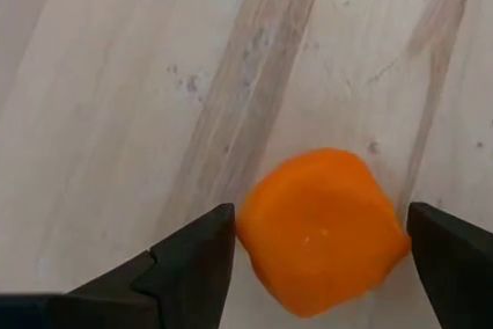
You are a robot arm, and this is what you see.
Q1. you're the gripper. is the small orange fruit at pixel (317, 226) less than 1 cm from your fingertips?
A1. No.

